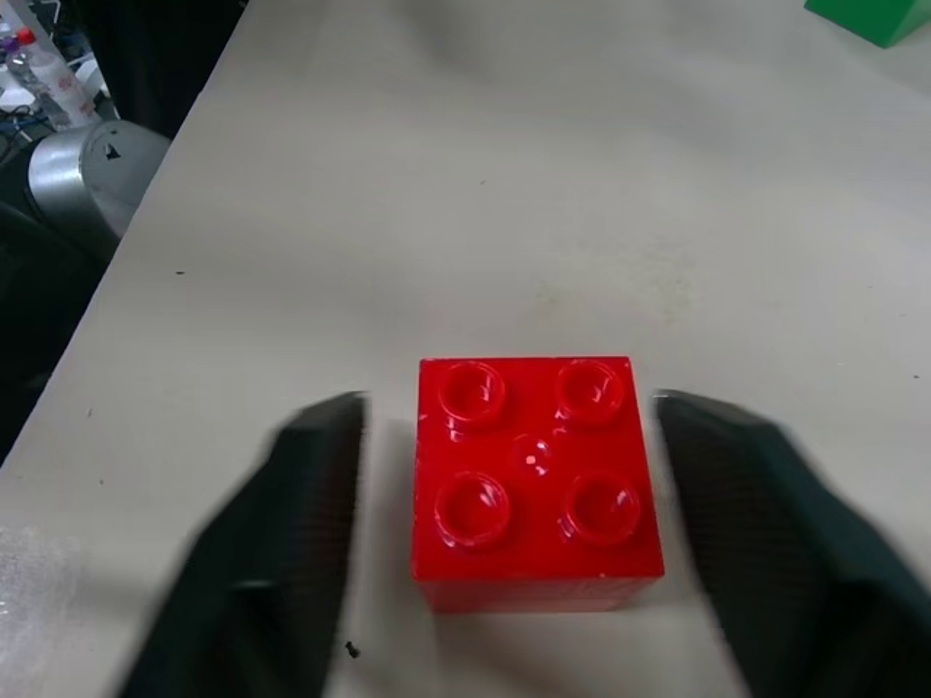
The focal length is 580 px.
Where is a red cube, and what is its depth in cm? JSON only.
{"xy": [534, 512], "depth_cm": 7.7}
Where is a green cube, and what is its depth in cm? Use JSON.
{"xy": [870, 25], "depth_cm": 17.7}
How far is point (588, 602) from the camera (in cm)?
8.6
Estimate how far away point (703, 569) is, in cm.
8.6
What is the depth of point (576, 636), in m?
0.09
